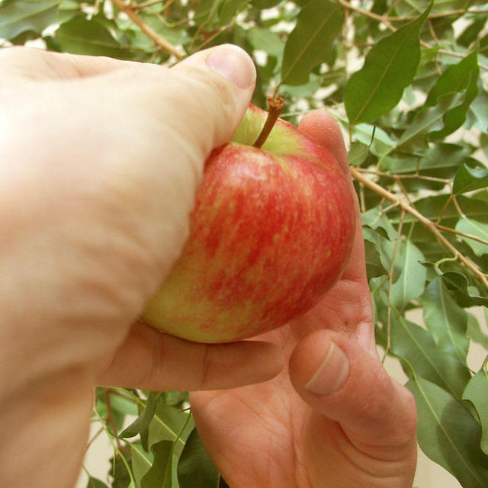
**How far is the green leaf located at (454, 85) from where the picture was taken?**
359 mm

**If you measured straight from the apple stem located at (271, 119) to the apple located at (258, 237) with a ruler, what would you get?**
52 mm

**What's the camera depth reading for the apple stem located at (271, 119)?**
257 mm

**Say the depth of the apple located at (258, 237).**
225 mm

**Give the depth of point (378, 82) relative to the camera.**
337 mm

